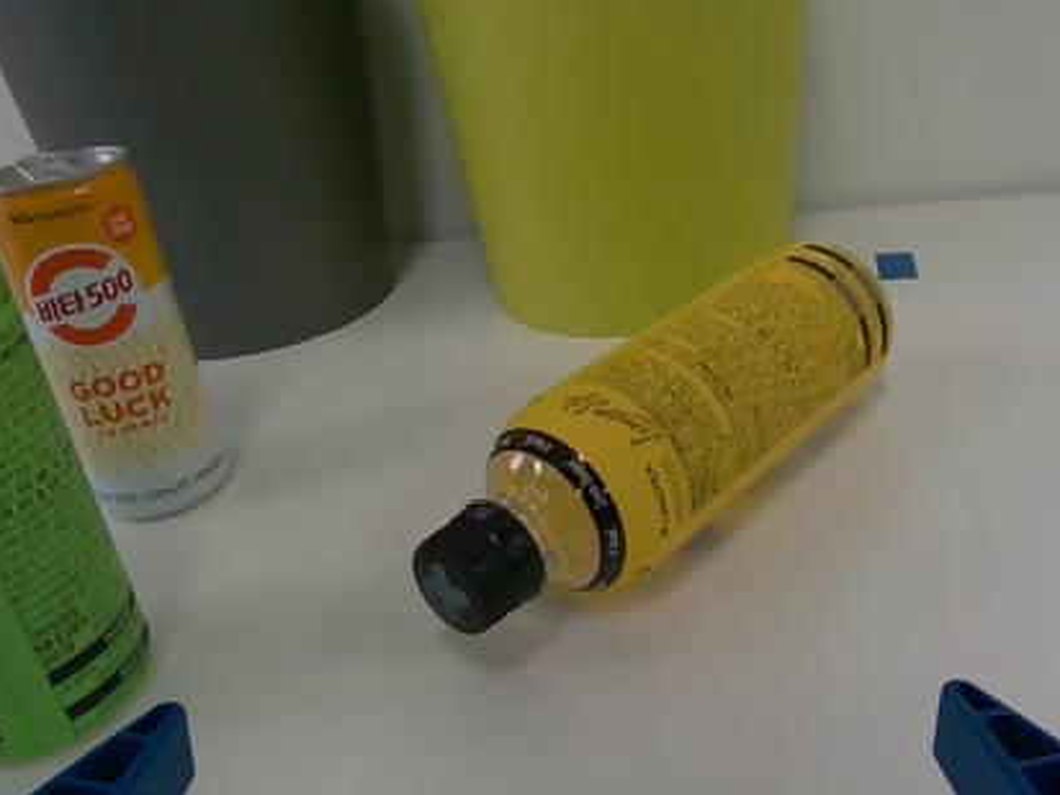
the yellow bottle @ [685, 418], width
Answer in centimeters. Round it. Approx. 6 centimeters.
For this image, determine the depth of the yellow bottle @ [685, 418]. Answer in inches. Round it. Approx. 12 inches.
